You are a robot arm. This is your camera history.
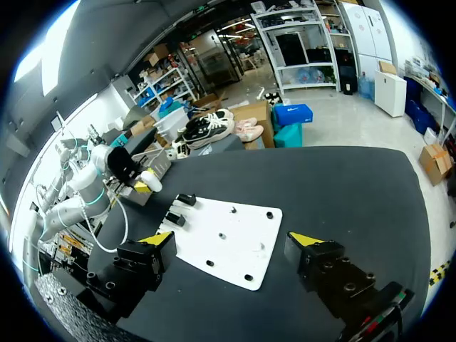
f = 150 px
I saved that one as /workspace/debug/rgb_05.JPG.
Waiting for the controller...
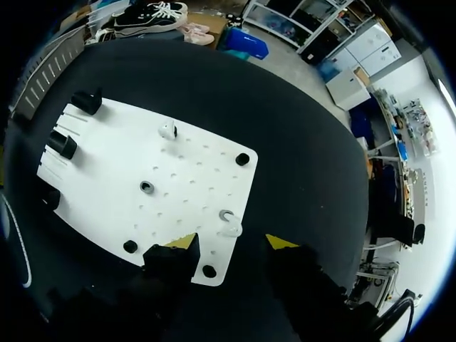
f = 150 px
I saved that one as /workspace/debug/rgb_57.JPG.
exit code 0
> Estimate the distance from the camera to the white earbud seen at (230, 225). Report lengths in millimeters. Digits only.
148
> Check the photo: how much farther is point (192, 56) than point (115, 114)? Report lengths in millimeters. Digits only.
58
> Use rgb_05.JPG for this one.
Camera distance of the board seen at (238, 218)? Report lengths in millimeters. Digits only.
297
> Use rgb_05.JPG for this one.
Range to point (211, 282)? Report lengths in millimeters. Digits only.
232
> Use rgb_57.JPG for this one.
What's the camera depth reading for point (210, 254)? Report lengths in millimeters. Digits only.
135
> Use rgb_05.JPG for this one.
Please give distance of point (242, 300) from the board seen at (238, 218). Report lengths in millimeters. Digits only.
163
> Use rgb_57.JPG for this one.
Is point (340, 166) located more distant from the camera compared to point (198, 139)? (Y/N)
Y
